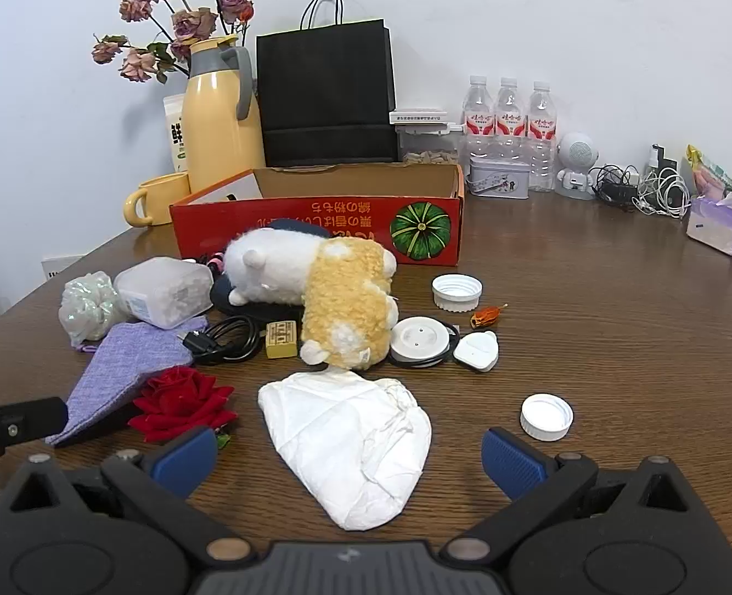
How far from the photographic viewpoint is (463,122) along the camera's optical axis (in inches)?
28.68

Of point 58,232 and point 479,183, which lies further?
point 58,232

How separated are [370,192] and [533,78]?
17.54 inches

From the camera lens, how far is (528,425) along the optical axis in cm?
20.0

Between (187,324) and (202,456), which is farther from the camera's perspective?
(187,324)

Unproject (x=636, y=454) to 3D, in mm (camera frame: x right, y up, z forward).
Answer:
(152, -82, 178)

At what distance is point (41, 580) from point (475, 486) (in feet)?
0.592

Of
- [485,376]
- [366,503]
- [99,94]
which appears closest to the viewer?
[366,503]

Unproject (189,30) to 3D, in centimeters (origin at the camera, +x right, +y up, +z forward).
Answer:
(-30.1, 48.0, 55.9)

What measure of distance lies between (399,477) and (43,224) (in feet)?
4.804

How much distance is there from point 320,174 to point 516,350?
0.446 meters

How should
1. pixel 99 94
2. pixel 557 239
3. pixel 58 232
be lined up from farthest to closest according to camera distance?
pixel 58 232 → pixel 99 94 → pixel 557 239

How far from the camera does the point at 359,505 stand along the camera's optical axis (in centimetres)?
16.2

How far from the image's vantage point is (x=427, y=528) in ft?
0.511

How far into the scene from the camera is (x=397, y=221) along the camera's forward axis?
1.288ft

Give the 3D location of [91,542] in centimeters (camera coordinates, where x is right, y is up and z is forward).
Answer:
(-4.3, -3.8, 4.5)

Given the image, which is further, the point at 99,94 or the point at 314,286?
the point at 99,94

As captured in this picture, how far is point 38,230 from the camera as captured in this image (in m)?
1.073

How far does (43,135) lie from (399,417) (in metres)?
1.374

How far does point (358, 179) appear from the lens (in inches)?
23.90

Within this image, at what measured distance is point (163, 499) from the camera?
64 mm

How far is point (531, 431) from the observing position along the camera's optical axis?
19.9 cm

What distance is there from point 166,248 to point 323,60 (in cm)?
44.0
